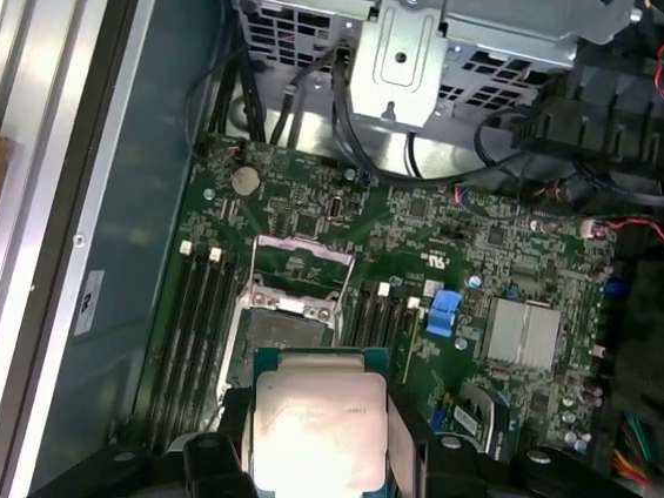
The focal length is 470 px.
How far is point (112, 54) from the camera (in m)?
0.18
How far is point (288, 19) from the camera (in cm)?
27.6
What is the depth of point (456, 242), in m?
0.33
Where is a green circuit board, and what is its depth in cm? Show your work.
Pixel: (414, 242)
Edge pixels: (164, 282), (585, 376)
Span in the image = √((585 - 164)² + (376 - 282)²) = 431 px
True span ≈ 29.8 cm
Depth = focal length × true span / span in the image = 470 × 29.8 / 431 = 32.5 cm
